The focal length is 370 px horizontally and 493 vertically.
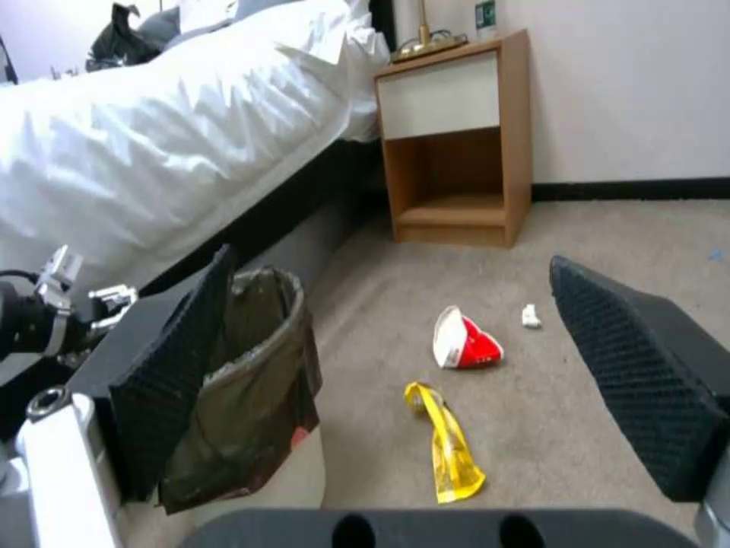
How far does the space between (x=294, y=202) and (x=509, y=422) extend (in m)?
0.64

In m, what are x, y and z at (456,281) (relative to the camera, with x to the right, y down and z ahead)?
(0.240, 0.014, 0.989)

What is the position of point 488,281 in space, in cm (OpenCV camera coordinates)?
(31.5, 1.3, 95.5)

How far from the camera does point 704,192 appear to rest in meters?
1.02

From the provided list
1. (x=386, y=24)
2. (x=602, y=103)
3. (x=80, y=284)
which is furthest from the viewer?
(x=386, y=24)

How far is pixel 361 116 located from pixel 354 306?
0.40 metres

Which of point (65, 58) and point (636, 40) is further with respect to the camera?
point (65, 58)

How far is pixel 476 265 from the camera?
40.62 inches

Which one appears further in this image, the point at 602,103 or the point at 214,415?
the point at 602,103

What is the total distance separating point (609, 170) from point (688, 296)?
18.70 inches

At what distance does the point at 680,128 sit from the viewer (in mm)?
1002

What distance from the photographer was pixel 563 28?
3.458 feet

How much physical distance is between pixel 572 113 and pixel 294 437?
1100 millimetres

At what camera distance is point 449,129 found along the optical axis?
1.02m

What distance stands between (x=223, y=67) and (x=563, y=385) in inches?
31.81

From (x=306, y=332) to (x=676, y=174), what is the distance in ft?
3.73

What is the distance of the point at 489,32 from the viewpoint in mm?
1056

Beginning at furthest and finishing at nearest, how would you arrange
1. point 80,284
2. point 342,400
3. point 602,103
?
point 602,103, point 342,400, point 80,284

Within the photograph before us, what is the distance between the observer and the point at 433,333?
840 millimetres

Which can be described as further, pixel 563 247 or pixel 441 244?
pixel 441 244

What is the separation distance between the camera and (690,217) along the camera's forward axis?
97.9 centimetres

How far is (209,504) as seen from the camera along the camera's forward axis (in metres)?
0.45

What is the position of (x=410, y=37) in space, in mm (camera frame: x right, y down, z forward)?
(153, -619, 1286)
